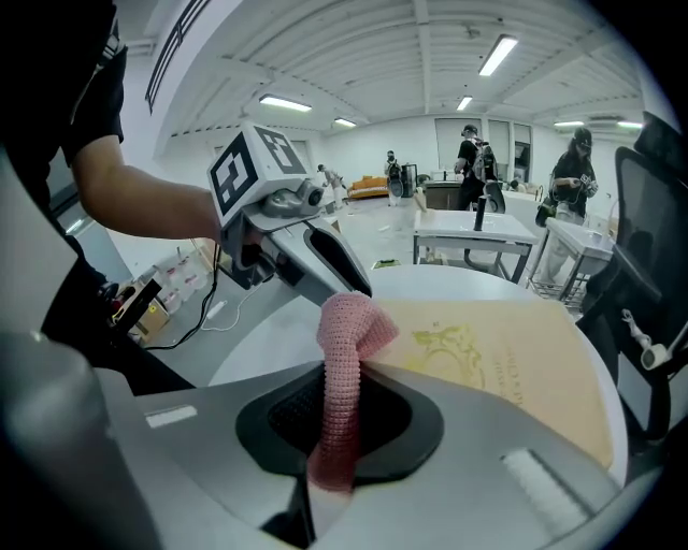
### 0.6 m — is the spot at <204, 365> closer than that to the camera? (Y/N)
N

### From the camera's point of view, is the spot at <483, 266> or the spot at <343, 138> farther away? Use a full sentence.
Of the two, the spot at <343, 138> and the spot at <483, 266>, the farther is the spot at <343, 138>.

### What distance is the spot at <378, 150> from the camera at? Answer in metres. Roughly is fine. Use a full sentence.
Judging by eye, the spot at <378, 150> is 4.5 m from the camera.

